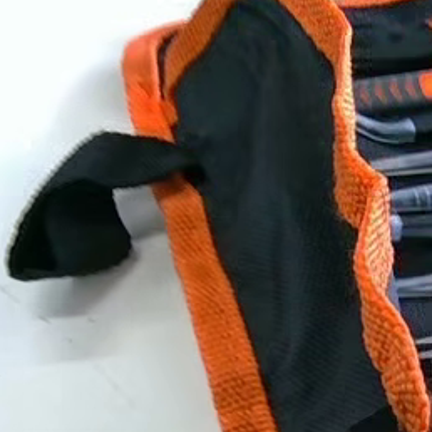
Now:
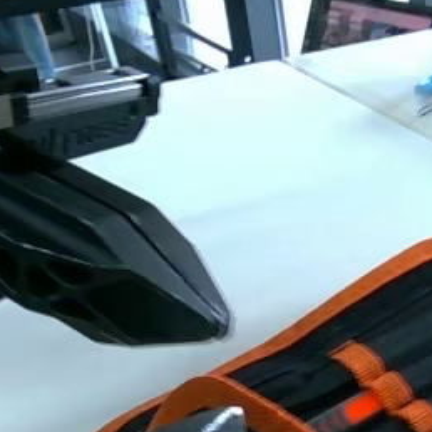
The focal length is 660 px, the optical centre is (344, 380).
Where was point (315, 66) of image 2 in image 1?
out of view
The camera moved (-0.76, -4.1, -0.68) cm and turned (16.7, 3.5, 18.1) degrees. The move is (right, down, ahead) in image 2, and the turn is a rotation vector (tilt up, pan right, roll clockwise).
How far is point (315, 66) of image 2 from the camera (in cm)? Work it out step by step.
Match in image 1: out of view, so can't triangulate
Depth ≈ 63.3 cm
